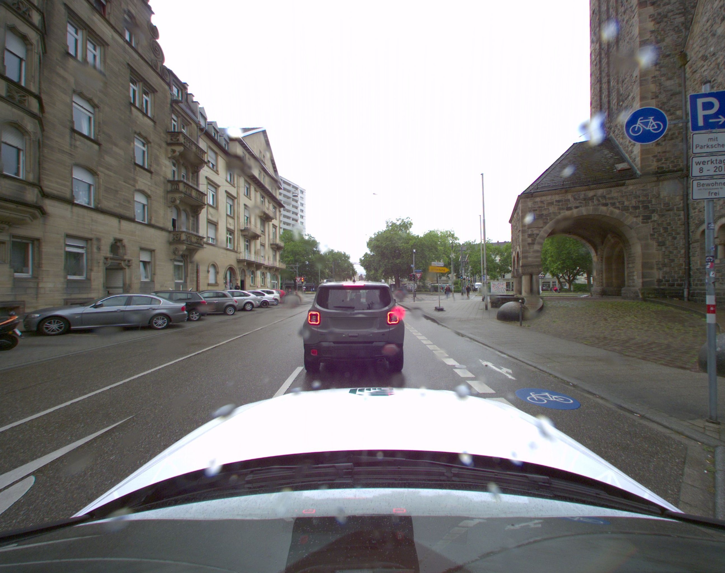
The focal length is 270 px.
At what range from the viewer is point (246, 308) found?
19496 mm

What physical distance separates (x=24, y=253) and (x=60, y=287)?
1823 millimetres

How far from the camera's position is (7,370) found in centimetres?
573

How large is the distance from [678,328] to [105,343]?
16.8 metres

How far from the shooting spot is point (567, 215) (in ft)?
50.3

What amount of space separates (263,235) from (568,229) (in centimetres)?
3522

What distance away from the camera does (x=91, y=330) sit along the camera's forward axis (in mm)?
10253

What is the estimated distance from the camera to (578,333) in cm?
813

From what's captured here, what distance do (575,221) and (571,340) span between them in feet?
45.3

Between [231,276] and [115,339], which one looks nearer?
[115,339]

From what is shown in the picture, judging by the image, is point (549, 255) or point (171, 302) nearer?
point (171, 302)

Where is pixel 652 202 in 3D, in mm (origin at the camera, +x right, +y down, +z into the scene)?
(14503, -4153, 13830)

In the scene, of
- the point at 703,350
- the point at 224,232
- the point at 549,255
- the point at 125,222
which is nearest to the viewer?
the point at 703,350

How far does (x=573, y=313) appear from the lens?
37.0ft

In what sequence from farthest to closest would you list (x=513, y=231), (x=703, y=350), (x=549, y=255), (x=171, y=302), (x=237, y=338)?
(x=549, y=255) > (x=513, y=231) > (x=171, y=302) > (x=237, y=338) > (x=703, y=350)

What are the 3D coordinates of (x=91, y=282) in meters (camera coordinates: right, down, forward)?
(-14.43, -0.12, 14.15)

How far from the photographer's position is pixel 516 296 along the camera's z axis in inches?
753

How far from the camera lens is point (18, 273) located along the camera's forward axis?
11498mm

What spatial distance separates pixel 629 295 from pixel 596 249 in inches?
226

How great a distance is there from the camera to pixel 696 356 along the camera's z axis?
4.78 meters

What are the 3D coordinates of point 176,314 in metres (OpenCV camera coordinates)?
(-7.90, 1.21, 11.24)

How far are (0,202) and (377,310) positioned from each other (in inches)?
592

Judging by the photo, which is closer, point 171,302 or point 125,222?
point 171,302
